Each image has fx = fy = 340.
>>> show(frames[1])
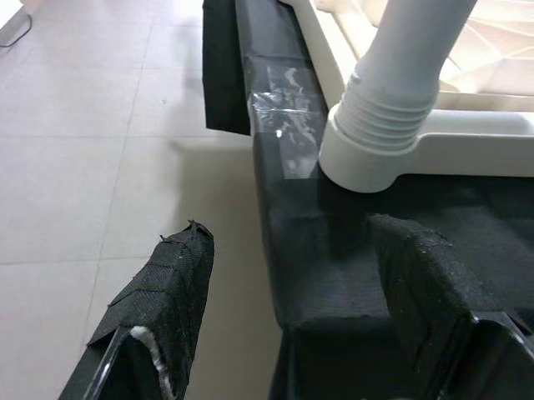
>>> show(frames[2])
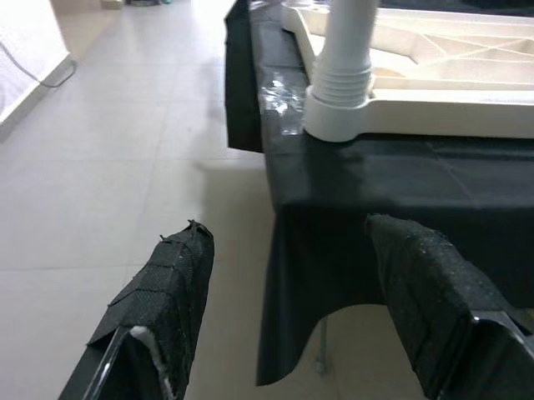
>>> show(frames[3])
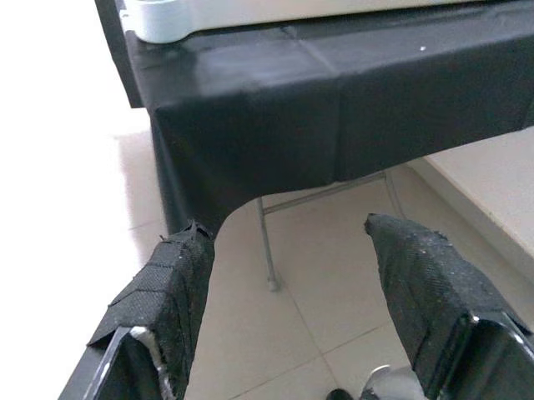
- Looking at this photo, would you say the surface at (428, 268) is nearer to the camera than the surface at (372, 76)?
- Yep.
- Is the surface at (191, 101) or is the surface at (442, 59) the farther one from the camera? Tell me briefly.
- The farther one is the surface at (442, 59).
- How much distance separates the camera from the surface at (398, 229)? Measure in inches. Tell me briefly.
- The surface at (398, 229) sits about 3.5 in away.
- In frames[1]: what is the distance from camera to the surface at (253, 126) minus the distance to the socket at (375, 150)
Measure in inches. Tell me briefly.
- 2.8 in behind.
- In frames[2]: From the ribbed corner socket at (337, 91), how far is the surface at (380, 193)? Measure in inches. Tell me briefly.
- Around 3.7 in.
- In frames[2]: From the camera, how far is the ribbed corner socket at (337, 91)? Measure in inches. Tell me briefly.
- Approximately 11.0 in.
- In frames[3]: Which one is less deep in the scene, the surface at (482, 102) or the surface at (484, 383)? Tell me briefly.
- The surface at (484, 383) is closest.
